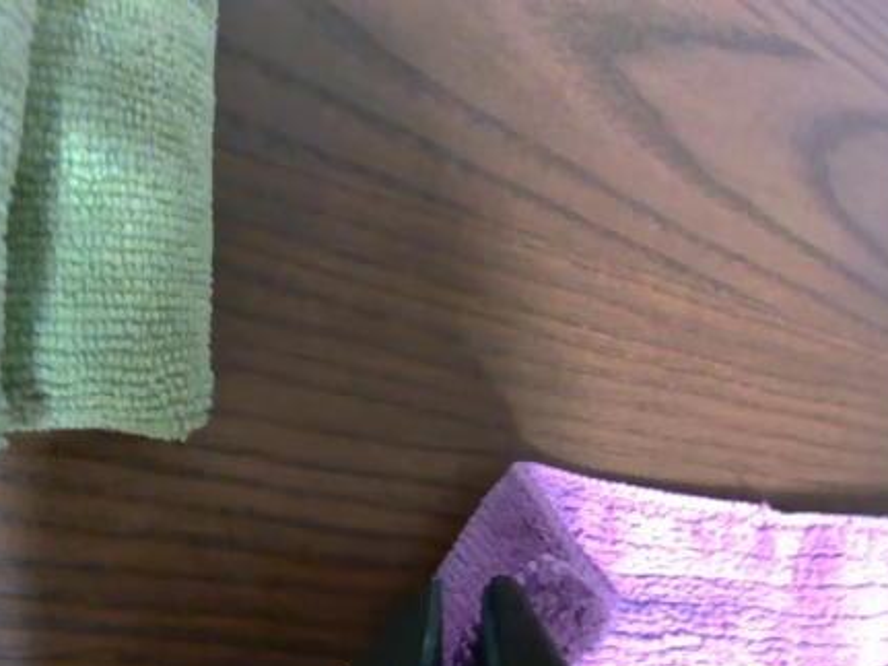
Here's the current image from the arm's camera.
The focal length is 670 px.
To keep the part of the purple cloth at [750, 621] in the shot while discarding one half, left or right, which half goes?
left
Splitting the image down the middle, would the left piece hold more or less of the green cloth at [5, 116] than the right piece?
more
